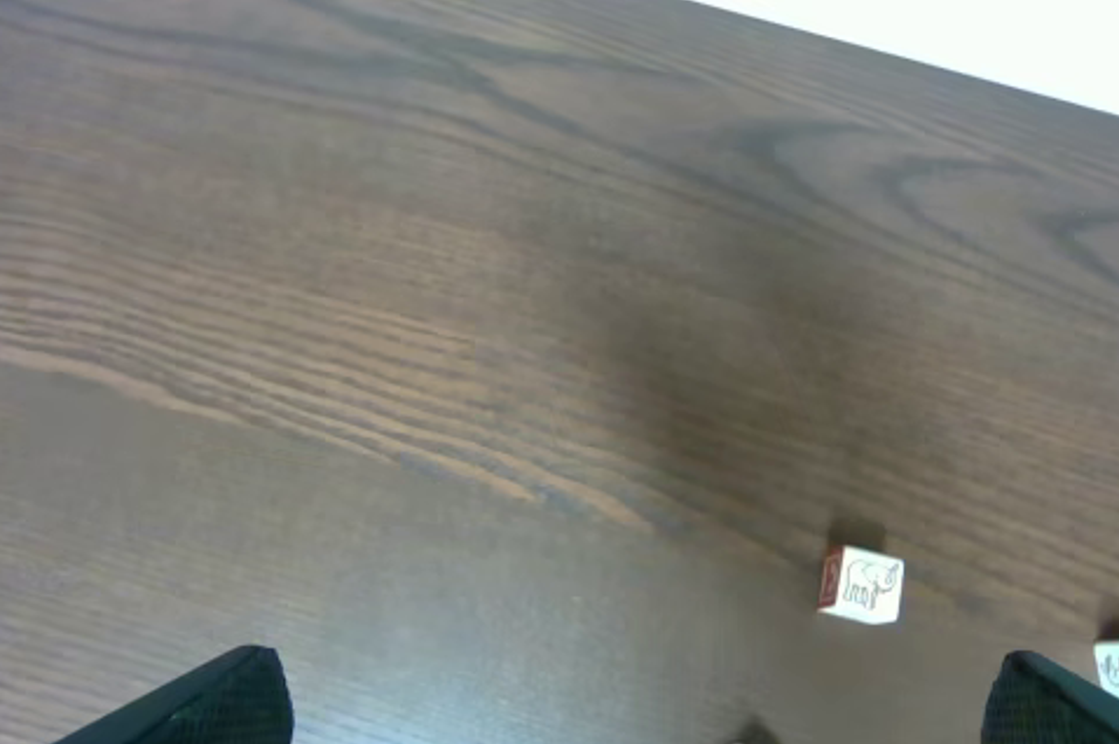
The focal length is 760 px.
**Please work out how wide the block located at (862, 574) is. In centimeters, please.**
3.7 cm or so.

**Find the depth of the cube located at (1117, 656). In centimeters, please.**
Maybe 37.4 cm.

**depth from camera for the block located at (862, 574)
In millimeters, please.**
It's 363 mm away.

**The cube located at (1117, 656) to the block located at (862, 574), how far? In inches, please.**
Close to 5.4 in.

